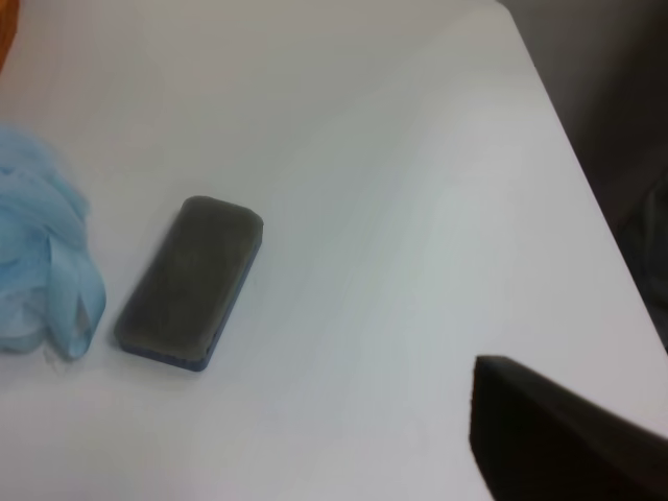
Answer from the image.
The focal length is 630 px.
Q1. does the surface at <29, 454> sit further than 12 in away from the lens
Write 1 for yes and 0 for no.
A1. 0

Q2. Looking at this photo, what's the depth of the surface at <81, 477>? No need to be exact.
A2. About 24 cm.

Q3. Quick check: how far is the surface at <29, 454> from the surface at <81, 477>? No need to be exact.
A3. ~2 cm

